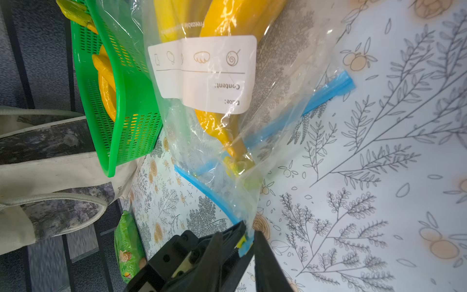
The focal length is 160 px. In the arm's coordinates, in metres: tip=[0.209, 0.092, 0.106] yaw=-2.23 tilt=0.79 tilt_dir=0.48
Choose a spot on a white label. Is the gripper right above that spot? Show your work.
White label: pixel (203, 68)
Where the gripper would land: (301, 189)
Error right in the image ~ -0.055 m
Error up in the image ~ 0.102 m
Image right, in the arm's axes = (cos(yaw), sin(yaw)) = (cos(-2.23), sin(-2.23)) = (-0.612, -0.790)
Image up, in the arm's axes = (-sin(yaw), cos(yaw)) = (0.790, -0.612)
Move = error right * image right + error up * image up = -0.055 * (-0.612, -0.790) + 0.102 * (0.790, -0.612) = (0.114, -0.019) m
Target = tip + move = (0.209, 0.092) + (0.114, -0.019) = (0.323, 0.073) m
Distance to move = sqrt(0.114**2 + (-0.019)**2) = 0.116 m
Lined up (within 0.02 m)? 0.116 >= 0.02, so no
